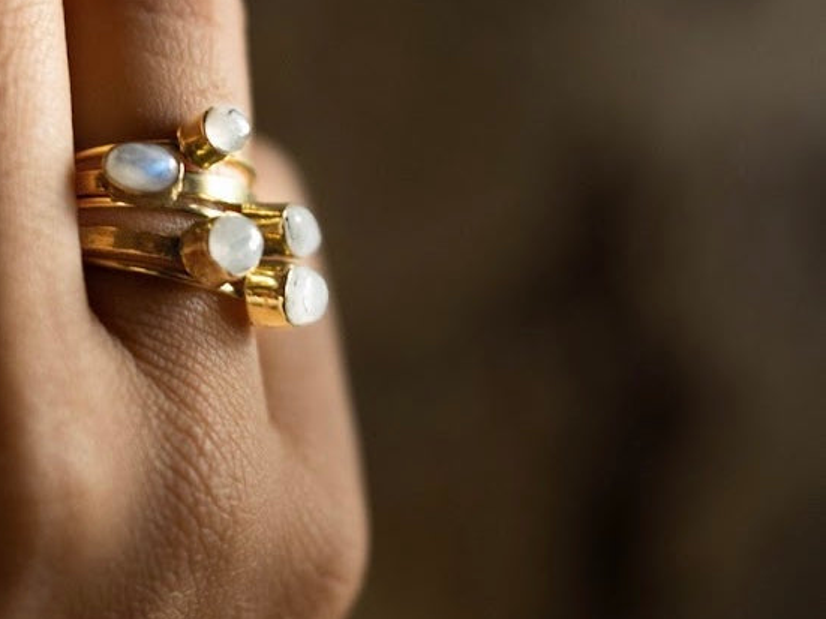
How far off is the stacked gold rings at pixel x=200, y=219 from whoever took this picture? Roughly is fine. Say it as you would aloud.
Answer: seven inches
The spot at pixel x=143, y=393 — depth? Roughly is fine. Say it as you would aloud.
Answer: seven inches
If I'm looking through this camera, how far away is the gold band at pixel x=252, y=290? Roughly is fine. Say it as you would aloud.
Answer: seven inches
What's the depth to the spot at pixel x=272, y=579? Roughly is fine. Say it as you would aloud.
Answer: seven inches
Give me the depth of the spot at pixel x=98, y=589. Roughly is fine. Say it as you would aloud.
Answer: seven inches
depth from camera for the spot at pixel x=270, y=546
Roughly is fine. Say it as you would aloud.
Answer: seven inches
What is the true 3D distance from the spot at pixel x=272, y=579 to the gold band at pixel x=252, y=290? Roughly is fine. Say it as you would aloud.
Answer: one inch
